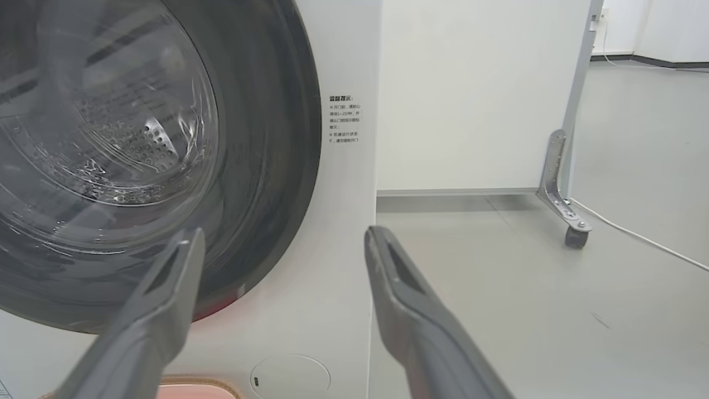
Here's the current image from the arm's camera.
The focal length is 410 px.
* **depth of the surface at column 611, row 317 (m):** 0.80
* **the surface at column 465, row 157 → the surface at column 548, row 242 length (m):** 0.28
* **true distance the surface at column 127, row 234 to the surface at column 422, row 185 (m):** 0.82
* **additional distance the surface at column 617, row 218 beyond the surface at column 266, row 382 (m):** 0.60
* **camera-to-surface at column 465, row 157 distance (m):** 1.10
* **the surface at column 127, row 234 depth (from camera) (m):** 0.43
